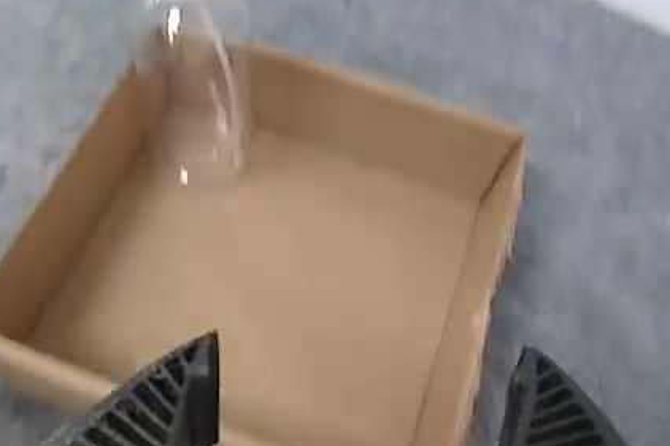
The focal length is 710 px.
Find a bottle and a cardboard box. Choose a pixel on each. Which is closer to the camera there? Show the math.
Bottle: at (196, 26), depth ≈ 25.0 cm
Cardboard box: at (343, 267), depth ≈ 30.8 cm
Depths: 25.0 < 30.8
Closer: bottle
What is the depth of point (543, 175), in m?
0.353
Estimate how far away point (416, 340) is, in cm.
29.6
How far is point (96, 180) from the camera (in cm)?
30.5
